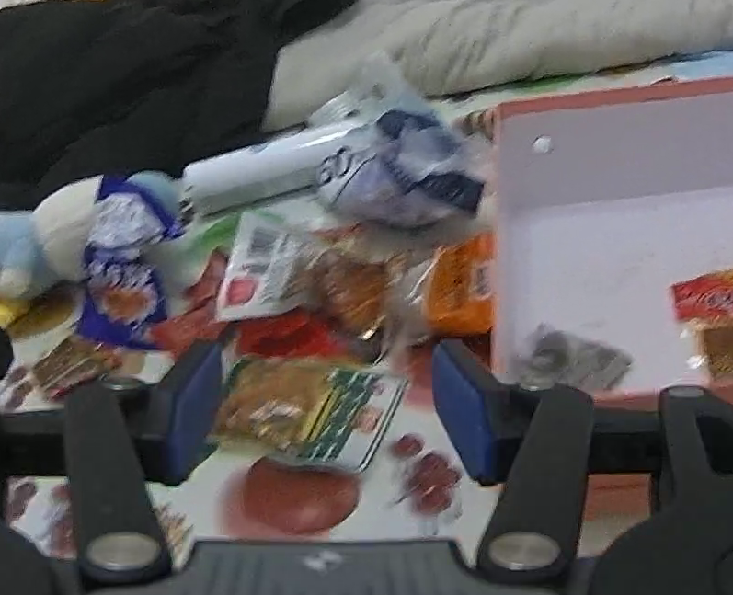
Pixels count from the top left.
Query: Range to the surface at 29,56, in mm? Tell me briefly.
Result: About 783 mm from the camera.
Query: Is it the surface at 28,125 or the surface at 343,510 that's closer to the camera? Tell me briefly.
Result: The closer one is the surface at 343,510.
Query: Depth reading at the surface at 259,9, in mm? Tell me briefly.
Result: I'd estimate 872 mm.
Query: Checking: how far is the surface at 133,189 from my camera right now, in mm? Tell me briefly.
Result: Close to 610 mm.
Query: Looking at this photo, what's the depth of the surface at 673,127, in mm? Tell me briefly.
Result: 547 mm from the camera.
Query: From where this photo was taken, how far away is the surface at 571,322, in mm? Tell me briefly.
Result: Depth: 510 mm.
